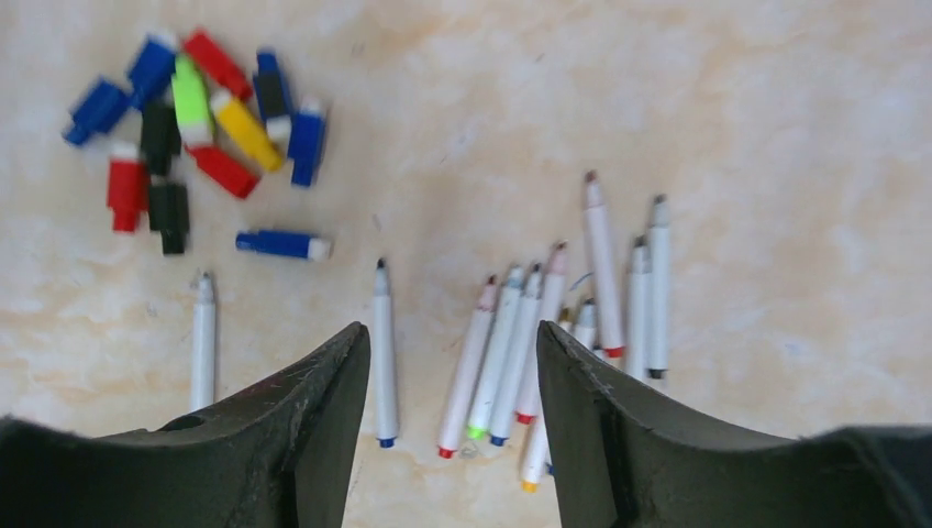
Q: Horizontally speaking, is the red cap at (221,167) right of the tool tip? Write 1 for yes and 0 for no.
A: 0
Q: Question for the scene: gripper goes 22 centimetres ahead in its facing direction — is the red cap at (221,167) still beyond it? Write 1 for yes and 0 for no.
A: 0
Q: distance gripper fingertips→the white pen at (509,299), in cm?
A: 7.8
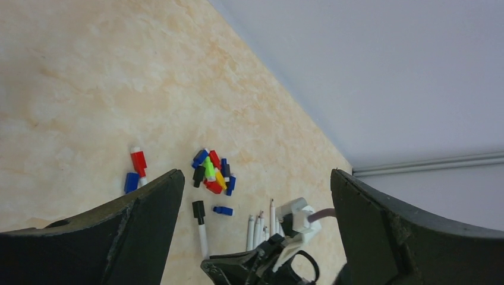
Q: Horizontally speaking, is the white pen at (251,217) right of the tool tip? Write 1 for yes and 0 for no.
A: 0
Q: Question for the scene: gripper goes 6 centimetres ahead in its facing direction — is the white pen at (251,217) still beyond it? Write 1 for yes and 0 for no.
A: 1
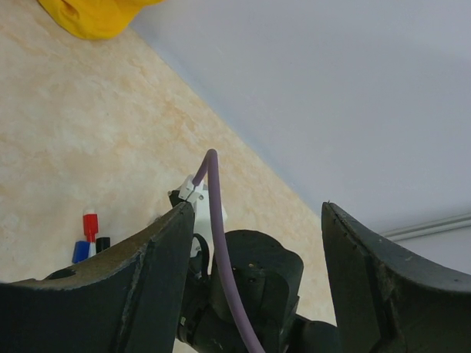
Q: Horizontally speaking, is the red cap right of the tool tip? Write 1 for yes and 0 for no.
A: 0
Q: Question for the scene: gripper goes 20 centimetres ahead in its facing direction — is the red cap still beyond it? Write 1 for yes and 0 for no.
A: 0
